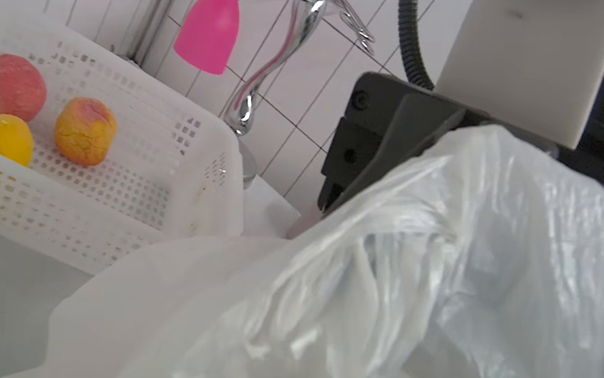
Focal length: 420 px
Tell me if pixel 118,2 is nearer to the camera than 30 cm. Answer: Nope.
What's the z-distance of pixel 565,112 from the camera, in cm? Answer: About 15.3 cm.
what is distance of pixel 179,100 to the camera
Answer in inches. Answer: About 19.9 in.
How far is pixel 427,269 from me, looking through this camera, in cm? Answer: About 10.3 cm.
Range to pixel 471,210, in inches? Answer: About 4.3 in.
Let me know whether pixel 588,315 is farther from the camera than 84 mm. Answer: Yep.
